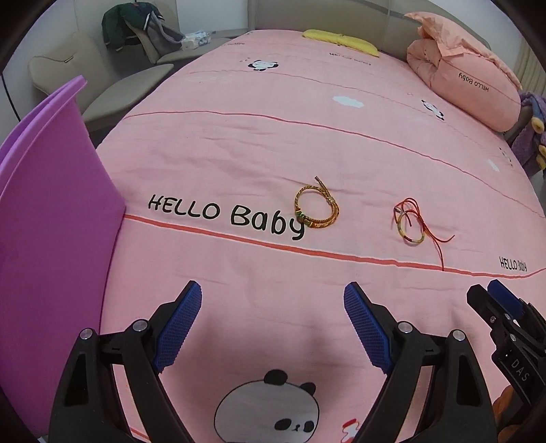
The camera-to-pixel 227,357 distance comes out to sixteen centimetres.
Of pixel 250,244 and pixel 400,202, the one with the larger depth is pixel 400,202.
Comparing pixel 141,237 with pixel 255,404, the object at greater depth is pixel 141,237.
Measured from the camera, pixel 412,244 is twenty-two centimetres away.
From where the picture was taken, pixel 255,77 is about forty-four centimetres away.
